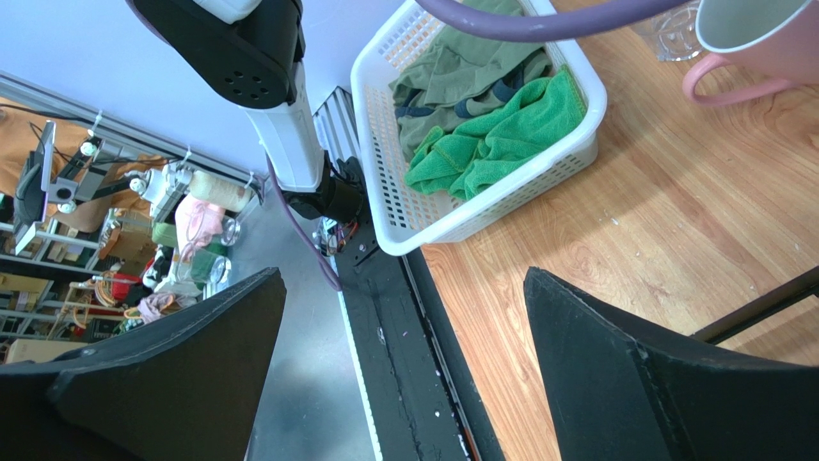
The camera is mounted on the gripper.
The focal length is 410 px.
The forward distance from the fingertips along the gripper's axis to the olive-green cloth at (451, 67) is 41.8 cm.
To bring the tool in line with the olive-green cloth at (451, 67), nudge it right.
